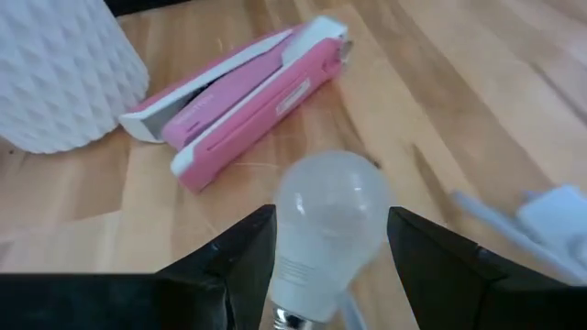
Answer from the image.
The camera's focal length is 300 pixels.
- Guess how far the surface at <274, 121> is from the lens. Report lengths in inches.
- 8.3 in
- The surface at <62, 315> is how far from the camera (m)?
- 0.037 m
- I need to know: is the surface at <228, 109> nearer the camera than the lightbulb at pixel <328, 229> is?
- No
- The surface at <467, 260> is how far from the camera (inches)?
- 2.5 in
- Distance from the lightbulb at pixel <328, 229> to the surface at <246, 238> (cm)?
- 9.1 cm
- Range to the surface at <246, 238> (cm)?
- 7.7 cm
